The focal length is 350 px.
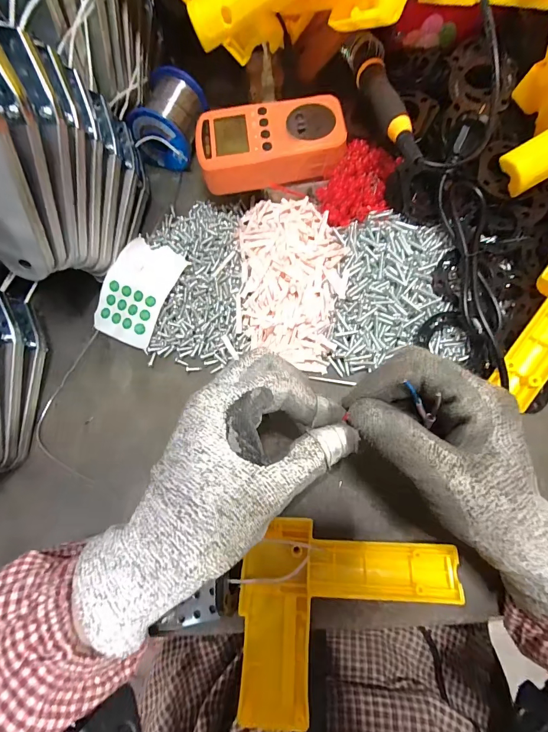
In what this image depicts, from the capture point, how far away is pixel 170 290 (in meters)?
0.311

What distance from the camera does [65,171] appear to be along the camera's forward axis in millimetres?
240

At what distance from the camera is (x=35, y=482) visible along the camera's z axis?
0.283 meters

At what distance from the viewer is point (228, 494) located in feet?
0.512

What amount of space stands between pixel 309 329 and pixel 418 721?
14.49 inches

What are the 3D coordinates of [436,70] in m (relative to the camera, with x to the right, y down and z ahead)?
(0.153, -0.278, 0.326)

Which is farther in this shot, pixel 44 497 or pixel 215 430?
pixel 44 497

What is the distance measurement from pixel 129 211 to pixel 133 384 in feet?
0.527

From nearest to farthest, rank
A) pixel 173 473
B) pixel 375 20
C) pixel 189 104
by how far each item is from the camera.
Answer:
pixel 173 473, pixel 375 20, pixel 189 104

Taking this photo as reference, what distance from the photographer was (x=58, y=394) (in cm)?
30.3

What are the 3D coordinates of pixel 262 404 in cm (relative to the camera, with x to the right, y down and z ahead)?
(-0.6, 1.9, 17.2)

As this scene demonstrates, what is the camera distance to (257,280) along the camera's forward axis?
0.990ft

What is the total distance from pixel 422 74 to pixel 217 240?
0.251 m

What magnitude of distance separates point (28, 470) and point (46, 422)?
0.132 ft

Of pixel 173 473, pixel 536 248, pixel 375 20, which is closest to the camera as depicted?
pixel 173 473

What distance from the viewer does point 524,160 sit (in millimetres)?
268

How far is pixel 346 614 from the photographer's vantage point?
9.59 inches

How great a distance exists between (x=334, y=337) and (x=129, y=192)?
0.229m

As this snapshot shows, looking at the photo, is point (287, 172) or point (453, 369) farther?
point (287, 172)

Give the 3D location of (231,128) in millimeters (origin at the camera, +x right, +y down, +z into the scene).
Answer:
(-37, -209, 305)

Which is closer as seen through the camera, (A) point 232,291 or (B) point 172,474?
(B) point 172,474

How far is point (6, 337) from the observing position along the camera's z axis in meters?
0.264

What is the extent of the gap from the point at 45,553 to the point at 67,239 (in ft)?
0.689
